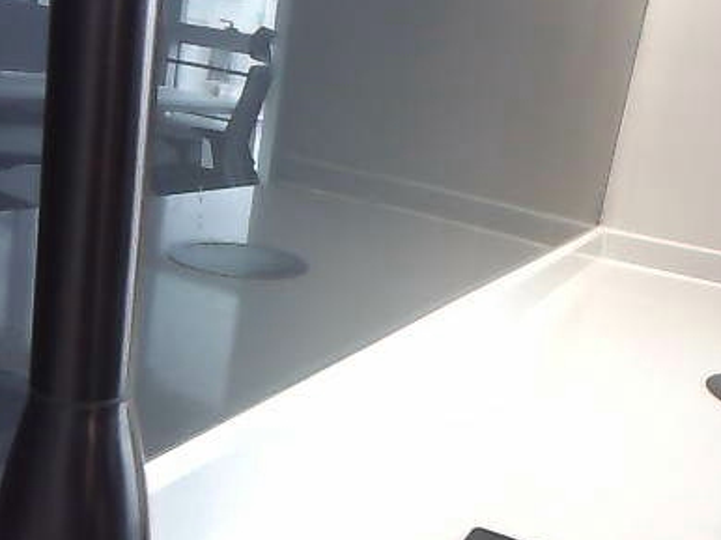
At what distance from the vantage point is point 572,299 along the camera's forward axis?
105.3 cm

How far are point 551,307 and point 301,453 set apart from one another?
1.880 ft

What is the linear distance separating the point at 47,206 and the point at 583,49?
2.798 feet

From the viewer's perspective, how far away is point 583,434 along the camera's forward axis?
63.4 centimetres

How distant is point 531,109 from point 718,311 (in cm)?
44.5

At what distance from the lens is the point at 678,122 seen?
1.207 metres

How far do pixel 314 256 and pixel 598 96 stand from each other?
690mm

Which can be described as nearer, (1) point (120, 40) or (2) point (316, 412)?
(1) point (120, 40)

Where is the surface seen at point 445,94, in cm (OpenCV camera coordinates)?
(6.4, -13.2, 64.1)

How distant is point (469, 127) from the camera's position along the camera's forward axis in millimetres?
702

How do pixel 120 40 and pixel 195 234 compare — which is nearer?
pixel 120 40

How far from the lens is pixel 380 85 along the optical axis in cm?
54.6

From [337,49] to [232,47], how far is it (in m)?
0.099

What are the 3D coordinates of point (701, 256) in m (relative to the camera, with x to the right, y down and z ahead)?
(0.508, -0.021, 1.222)

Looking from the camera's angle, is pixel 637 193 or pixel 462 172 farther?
pixel 637 193

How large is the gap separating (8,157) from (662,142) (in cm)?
109.0

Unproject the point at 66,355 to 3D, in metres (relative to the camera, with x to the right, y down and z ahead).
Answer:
(-0.072, 0.021, 0.219)

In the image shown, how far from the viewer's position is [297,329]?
51.6 centimetres

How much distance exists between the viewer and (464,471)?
21.36 inches

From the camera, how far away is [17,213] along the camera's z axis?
31.0 centimetres

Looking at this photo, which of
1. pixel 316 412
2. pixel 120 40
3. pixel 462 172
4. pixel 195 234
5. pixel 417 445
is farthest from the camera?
pixel 462 172

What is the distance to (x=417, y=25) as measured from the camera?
0.575 meters

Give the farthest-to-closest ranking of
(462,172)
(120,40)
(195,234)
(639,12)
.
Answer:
(639,12) > (462,172) > (195,234) > (120,40)
